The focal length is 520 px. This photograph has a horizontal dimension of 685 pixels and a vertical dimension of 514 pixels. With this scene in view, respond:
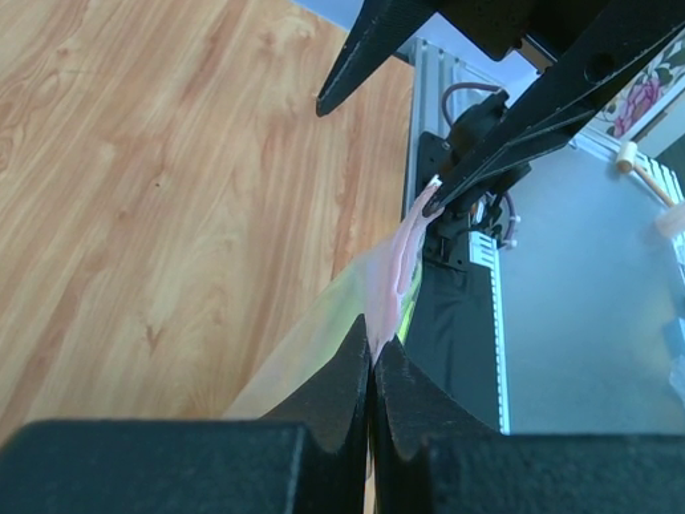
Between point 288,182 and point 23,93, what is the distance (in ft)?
0.79

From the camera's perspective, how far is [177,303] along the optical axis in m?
0.43

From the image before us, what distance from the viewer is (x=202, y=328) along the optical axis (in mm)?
424

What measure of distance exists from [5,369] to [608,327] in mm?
637

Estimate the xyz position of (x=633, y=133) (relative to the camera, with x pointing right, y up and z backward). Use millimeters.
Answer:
(553, 235, -947)

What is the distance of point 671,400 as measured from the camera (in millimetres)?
628

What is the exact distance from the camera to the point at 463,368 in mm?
511

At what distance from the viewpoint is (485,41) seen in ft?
0.73

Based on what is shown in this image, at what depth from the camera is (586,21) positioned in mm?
182

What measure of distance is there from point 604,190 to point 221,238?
2.103ft

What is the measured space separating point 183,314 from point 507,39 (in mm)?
319

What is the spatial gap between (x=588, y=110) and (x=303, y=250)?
13.41 inches

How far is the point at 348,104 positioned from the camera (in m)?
0.64

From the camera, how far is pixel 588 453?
3.1cm

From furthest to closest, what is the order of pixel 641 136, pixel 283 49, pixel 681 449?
pixel 641 136 → pixel 283 49 → pixel 681 449

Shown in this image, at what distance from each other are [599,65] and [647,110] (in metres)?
0.91

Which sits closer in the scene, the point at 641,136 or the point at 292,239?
the point at 292,239

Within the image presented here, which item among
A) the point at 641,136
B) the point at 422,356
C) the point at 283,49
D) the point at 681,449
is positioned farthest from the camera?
the point at 641,136

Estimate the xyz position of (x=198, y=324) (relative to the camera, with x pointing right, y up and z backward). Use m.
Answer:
(-0.115, -0.055, -0.424)

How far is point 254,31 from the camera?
63.4cm

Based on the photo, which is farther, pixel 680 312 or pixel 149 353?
pixel 680 312

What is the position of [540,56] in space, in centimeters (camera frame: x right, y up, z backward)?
(8.2, 8.3, -21.0)

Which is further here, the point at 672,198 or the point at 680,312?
the point at 672,198
